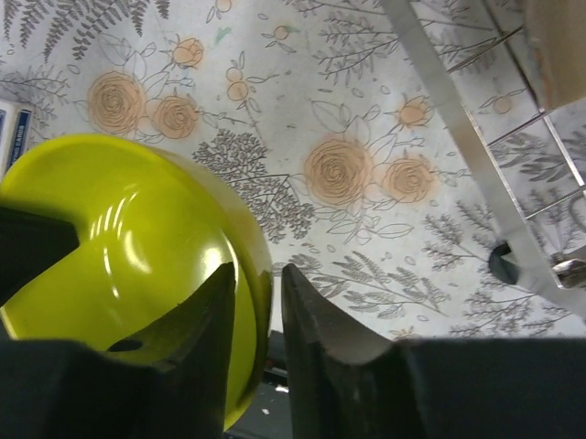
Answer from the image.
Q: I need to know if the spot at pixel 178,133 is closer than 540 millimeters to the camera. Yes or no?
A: Yes
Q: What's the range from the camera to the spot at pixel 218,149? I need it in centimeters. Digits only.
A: 24.3
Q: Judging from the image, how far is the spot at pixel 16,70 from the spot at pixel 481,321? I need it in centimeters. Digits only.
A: 33.6
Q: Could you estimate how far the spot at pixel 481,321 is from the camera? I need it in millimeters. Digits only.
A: 246
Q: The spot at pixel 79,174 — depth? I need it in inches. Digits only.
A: 5.5
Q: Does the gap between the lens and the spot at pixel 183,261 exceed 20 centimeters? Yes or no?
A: No
